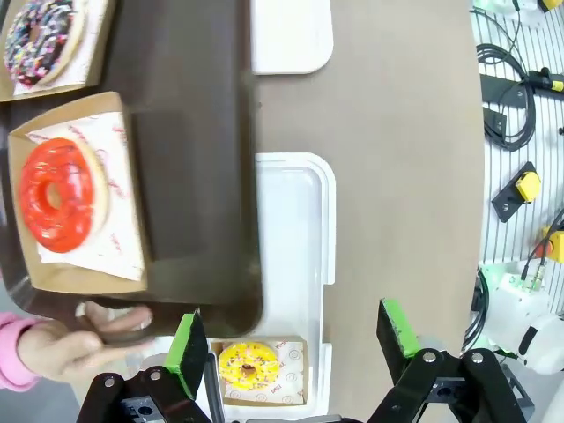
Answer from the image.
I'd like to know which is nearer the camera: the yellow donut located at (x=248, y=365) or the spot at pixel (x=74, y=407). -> yellow donut located at (x=248, y=365)
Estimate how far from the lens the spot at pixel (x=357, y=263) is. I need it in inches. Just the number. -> 17.9
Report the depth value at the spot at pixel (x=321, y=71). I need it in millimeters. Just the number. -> 411
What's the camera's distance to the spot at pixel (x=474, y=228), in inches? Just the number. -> 17.6
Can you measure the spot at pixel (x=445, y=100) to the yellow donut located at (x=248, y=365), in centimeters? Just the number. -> 49.6
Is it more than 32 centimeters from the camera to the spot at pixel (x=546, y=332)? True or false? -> true
